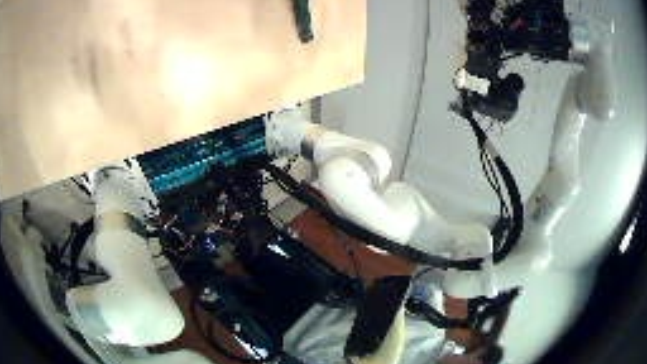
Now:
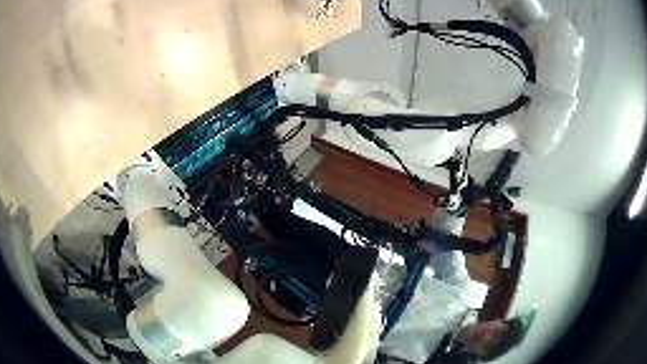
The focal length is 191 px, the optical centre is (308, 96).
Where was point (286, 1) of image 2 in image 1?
[292, 48]
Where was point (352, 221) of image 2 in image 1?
[324, 275]
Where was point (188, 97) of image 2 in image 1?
[180, 119]
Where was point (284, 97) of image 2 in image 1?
[273, 139]
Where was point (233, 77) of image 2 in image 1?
[229, 110]
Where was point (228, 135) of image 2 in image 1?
[211, 163]
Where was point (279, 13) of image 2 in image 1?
[283, 59]
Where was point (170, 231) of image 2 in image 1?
[130, 237]
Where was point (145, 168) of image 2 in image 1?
[123, 172]
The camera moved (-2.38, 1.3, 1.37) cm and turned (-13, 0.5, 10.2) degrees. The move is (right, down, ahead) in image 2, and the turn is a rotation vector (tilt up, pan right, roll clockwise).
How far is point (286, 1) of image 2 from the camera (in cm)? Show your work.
Match in image 1: (292, 48)
Lens distortion: too large to triangulate
Depth by eye ≈ 42.3 cm
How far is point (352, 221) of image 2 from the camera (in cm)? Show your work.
Match in image 1: (324, 275)
Lens distortion: too large to triangulate
Depth by eye ≈ 64.8 cm
